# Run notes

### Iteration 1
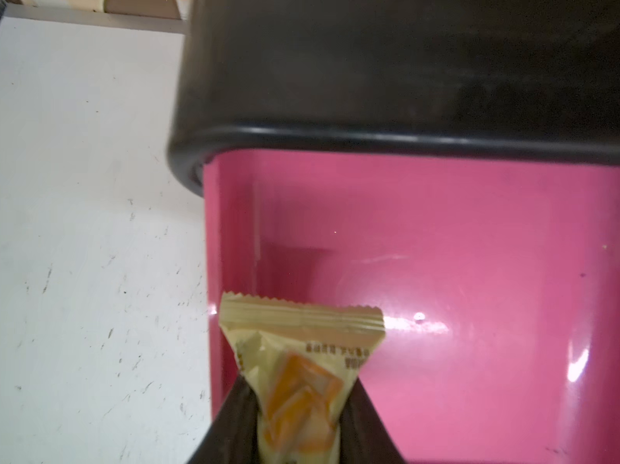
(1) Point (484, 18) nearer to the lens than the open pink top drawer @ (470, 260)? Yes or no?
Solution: Yes.
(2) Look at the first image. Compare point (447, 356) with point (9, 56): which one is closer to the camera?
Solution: Point (447, 356).
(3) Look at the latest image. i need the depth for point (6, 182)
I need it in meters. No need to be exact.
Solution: 0.24 m.

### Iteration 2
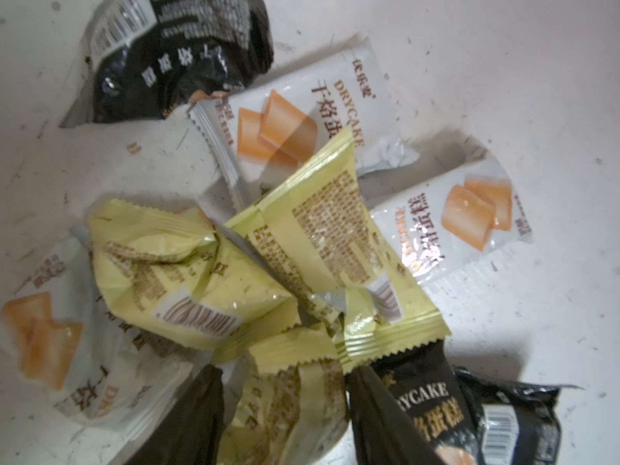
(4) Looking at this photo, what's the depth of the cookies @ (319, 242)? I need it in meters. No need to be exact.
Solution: 0.09 m.

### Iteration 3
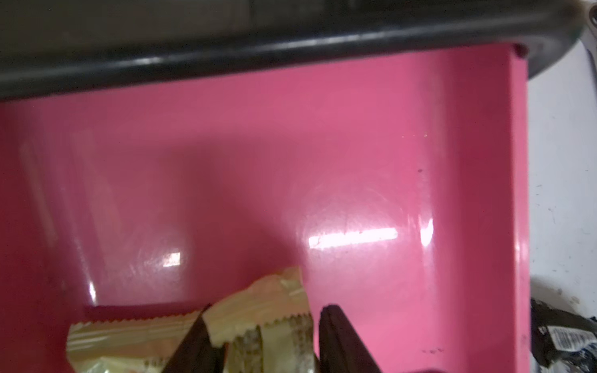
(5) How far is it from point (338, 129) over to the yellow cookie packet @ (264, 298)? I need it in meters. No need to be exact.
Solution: 0.06 m.

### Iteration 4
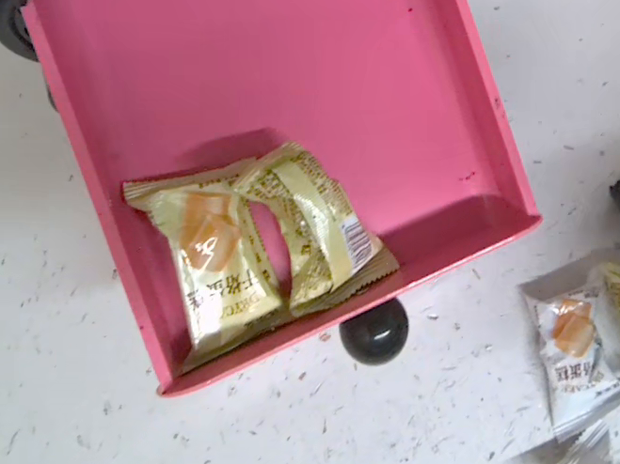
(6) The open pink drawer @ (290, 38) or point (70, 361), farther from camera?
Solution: Point (70, 361).
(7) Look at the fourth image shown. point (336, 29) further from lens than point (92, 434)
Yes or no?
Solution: No.
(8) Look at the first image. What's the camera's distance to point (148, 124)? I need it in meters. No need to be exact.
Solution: 0.26 m.

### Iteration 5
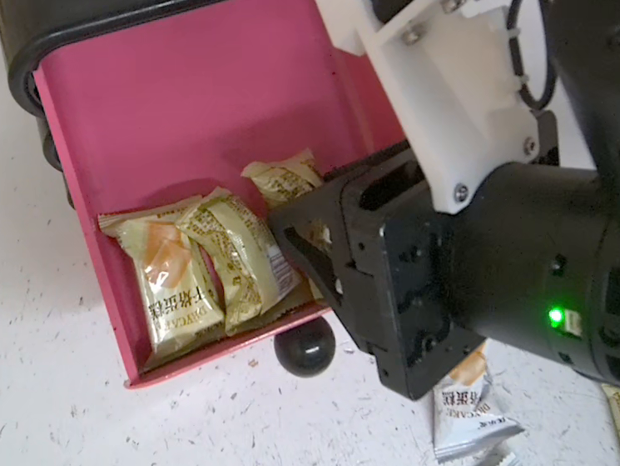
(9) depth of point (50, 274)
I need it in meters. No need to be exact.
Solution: 0.37 m.
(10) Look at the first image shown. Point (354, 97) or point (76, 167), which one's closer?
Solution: Point (354, 97).
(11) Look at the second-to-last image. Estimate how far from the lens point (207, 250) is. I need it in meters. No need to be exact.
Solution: 0.27 m.

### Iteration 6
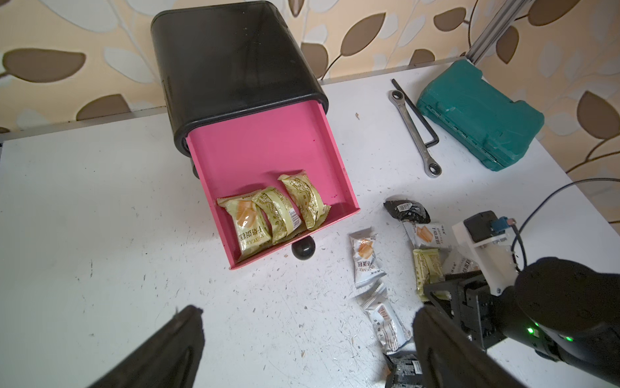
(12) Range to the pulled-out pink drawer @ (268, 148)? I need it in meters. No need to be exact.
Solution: 0.31 m.
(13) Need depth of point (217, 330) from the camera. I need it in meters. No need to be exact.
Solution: 0.32 m.
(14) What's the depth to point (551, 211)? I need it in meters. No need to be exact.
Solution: 0.47 m.
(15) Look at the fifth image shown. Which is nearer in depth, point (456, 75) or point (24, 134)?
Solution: Point (456, 75).
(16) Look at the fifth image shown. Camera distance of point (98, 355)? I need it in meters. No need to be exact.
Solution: 0.36 m.
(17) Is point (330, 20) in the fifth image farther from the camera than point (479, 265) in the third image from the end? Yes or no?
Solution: No.
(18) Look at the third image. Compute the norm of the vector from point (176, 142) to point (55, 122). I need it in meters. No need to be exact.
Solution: 0.04 m.
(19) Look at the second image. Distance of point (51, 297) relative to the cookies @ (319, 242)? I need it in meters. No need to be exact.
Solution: 0.09 m.
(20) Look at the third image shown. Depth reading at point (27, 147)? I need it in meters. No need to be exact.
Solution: 0.09 m.
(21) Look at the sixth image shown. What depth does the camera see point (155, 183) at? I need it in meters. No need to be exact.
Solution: 0.39 m.
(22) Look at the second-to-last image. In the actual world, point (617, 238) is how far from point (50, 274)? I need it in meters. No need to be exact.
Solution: 0.34 m.
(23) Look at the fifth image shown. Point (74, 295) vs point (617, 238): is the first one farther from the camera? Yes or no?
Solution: Yes.
